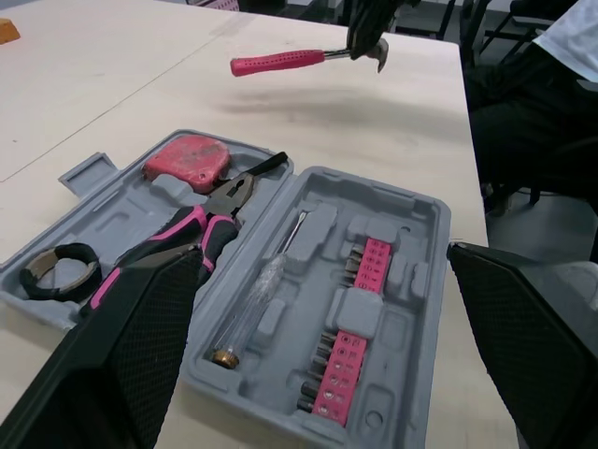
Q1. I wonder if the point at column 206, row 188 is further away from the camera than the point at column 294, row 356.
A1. Yes

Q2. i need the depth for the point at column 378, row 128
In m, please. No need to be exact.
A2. Approximately 0.40 meters

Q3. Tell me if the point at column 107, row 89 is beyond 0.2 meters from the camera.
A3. Yes

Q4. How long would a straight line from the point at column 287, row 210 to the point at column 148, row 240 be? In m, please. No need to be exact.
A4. Approximately 0.10 meters

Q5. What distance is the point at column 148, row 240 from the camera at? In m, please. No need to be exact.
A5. Approximately 0.24 meters

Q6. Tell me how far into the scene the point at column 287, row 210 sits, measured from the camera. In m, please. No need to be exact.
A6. Approximately 0.27 meters

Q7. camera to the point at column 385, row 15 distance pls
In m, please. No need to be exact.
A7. Approximately 0.38 meters

